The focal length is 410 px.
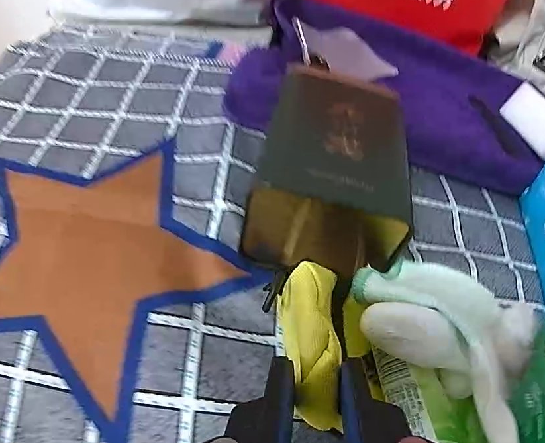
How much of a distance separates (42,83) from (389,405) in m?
0.339

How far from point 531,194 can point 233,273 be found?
254mm

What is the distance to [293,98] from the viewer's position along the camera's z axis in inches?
8.89

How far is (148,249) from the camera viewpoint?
0.214m

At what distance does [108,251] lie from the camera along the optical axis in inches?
8.20

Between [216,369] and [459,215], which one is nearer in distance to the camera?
[216,369]

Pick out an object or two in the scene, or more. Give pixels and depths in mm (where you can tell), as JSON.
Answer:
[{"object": "purple towel", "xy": [441, 104], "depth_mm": 375}, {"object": "dark green box", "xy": [335, 164], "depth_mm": 193}, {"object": "white sponge", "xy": [537, 118], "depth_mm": 352}, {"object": "green wet-wipe pack", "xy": [452, 407]}, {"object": "yellow cloth", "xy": [315, 336], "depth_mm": 127}]

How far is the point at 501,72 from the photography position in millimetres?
421

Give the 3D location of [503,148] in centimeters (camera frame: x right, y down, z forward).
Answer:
(22.5, -7.8, 35.2)

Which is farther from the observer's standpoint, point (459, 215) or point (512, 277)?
point (459, 215)

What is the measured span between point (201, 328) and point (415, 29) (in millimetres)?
408

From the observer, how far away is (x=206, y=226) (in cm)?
23.1

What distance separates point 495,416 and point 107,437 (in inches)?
6.47

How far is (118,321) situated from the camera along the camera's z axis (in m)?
0.185

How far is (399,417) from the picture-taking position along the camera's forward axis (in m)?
0.086

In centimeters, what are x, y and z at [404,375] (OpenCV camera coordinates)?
(5.3, 6.2, 15.0)

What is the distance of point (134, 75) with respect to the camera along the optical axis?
1.026 ft

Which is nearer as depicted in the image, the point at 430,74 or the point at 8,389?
the point at 8,389
